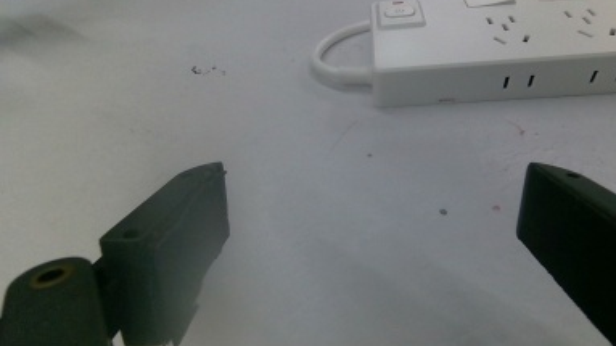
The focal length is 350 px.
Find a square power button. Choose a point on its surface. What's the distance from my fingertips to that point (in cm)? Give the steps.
Where the fingertips would meet: pixel (368, 176), depth ≈ 11.2 cm
Square power button: pixel (399, 13), depth ≈ 22.0 cm
Ahead = object depth − fingertip depth = 22.0 − 11.2 = 10.8 cm
Right of the fingertips ≈ 2.8 cm
Down from the fingertips ≈ -9.6 cm
Total distance = √(ahead² + right² + down²) = √(10.8² + 2.8² + (-9.6)²) = 14.7 cm
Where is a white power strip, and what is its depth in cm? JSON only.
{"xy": [583, 39], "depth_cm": 18.2}
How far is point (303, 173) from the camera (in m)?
0.173
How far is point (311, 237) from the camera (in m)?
0.148
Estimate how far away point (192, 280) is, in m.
0.074
